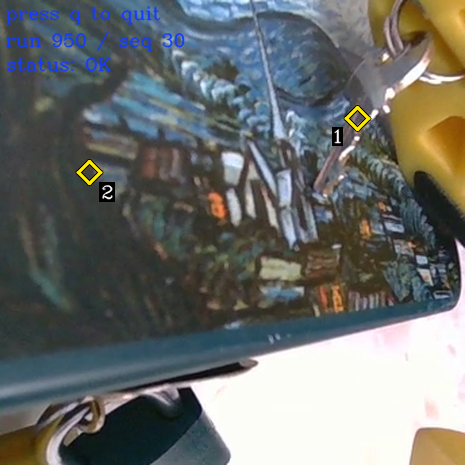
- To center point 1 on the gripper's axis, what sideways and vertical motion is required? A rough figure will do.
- Right 2 cm, up 6 cm.
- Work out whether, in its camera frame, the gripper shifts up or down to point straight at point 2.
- Up.
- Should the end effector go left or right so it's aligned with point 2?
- Left.
